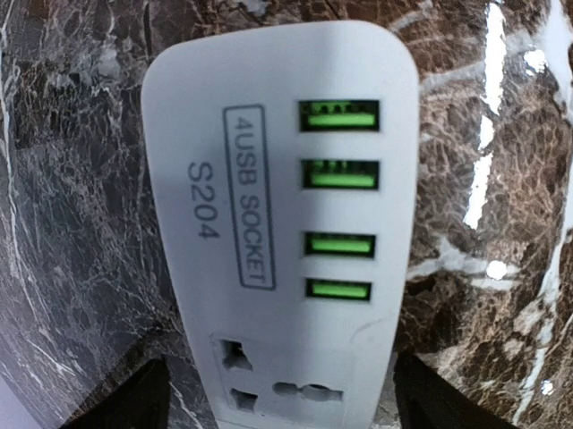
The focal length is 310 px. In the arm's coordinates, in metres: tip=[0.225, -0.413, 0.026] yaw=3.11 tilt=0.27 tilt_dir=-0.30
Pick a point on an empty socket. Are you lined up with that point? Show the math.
Empty socket: pixel (286, 376)
Going straight down, the gripper lands at: (286, 378)
Gap right in the image ~ 0.005 m
Gap up in the image ~ 0.023 m
Image right, in the arm's axes = (cos(yaw), sin(yaw)) = (cos(3.11), sin(3.11)) = (-1.000, 0.032)
Image up, in the arm's axes = (-sin(yaw), cos(yaw)) = (-0.032, -1.000)
Move = gap right * image right + gap up * image up = 0.005 * (-1.000, 0.032) + 0.023 * (-0.032, -1.000) = (-0.006, -0.023) m
Target = tip + move = (0.225, -0.413) + (-0.006, -0.023) = (0.219, -0.436) m
Length of the move = sqrt((-0.006)**2 + (-0.023)**2) = 0.024 m
Lined up (within 0.02 m)? 0.024 >= 0.02, so no
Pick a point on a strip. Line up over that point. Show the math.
Strip: pixel (278, 224)
Going straight down, the gripper lands at: (286, 378)
Gap right in the image ~ 0.004 m
Gap up in the image ~ 0.062 m
Image right, in the arm's axes = (cos(yaw), sin(yaw)) = (cos(3.11), sin(3.11)) = (-1.000, 0.032)
Image up, in the arm's axes = (-sin(yaw), cos(yaw)) = (-0.032, -1.000)
Move = gap right * image right + gap up * image up = 0.004 * (-1.000, 0.032) + 0.062 * (-0.032, -1.000) = (-0.006, -0.062) m
Target = tip + move = (0.225, -0.413) + (-0.006, -0.062) = (0.219, -0.475) m
Length of the move = sqrt((-0.006)**2 + (-0.062)**2) = 0.062 m
Lined up already (within 0.02 m)? 0.062 >= 0.02, so no
